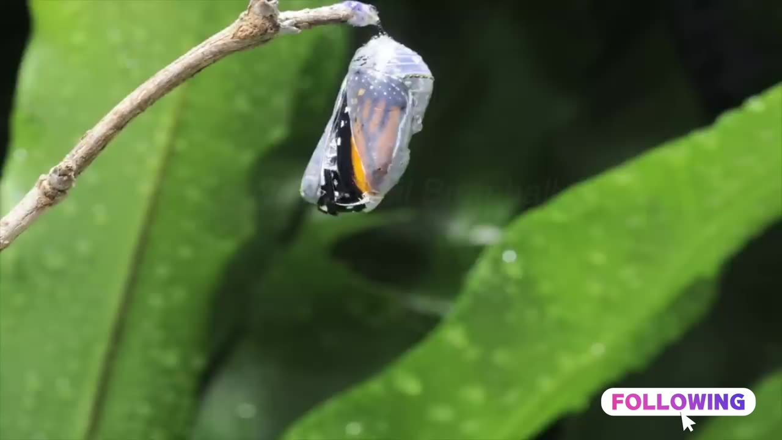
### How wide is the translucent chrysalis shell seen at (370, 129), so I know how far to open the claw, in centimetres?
I'd put it at 1.2 centimetres.

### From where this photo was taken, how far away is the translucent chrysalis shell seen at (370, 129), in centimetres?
15.1 centimetres from the camera.

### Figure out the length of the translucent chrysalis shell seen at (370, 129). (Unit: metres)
I'd say 0.026 metres.

